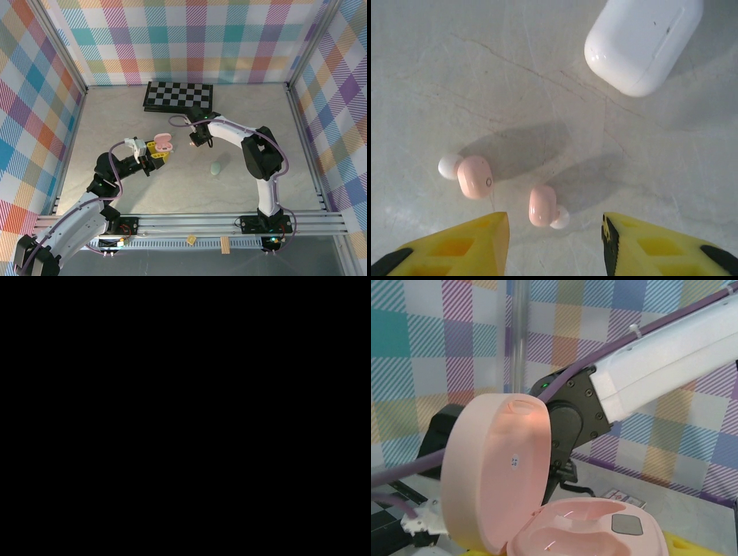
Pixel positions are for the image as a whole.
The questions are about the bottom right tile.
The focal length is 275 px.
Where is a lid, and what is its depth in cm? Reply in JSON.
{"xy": [490, 473], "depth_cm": 6.3}
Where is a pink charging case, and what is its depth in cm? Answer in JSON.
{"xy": [588, 548], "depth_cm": 6.4}
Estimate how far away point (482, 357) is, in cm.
78.3
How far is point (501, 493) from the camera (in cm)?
6.9
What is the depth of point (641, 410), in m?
0.783
